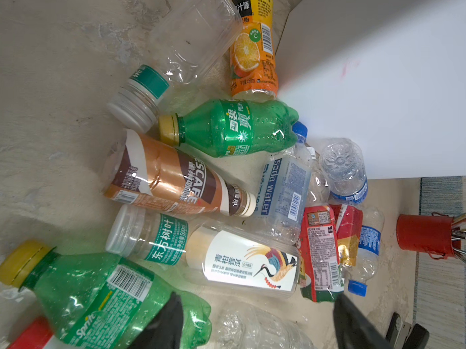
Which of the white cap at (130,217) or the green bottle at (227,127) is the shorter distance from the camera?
white cap

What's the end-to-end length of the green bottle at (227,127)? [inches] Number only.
5.7

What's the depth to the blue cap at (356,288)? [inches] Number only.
15.8

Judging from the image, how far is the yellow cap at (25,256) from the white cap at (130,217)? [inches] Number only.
2.7

